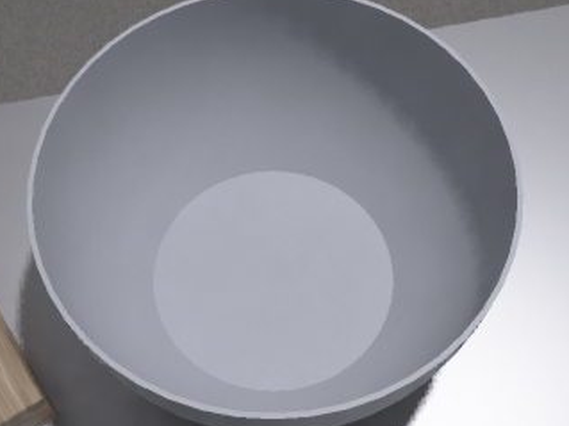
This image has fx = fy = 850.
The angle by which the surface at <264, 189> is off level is 0°.
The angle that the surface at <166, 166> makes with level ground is 57°.
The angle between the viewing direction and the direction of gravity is 28°.
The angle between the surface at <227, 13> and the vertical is 2°.
